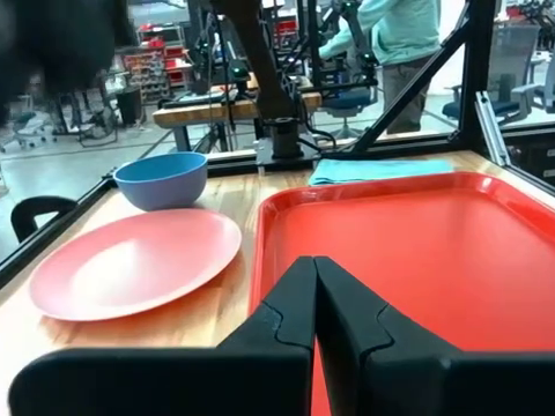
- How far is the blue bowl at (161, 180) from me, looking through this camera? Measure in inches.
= 21.8
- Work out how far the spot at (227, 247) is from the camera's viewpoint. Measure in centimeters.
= 47.8
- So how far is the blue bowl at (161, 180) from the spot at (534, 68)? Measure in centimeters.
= 389.5
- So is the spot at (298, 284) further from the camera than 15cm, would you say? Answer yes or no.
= No.
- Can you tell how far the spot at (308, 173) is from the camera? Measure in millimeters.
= 733
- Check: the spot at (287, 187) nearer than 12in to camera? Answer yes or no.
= No.
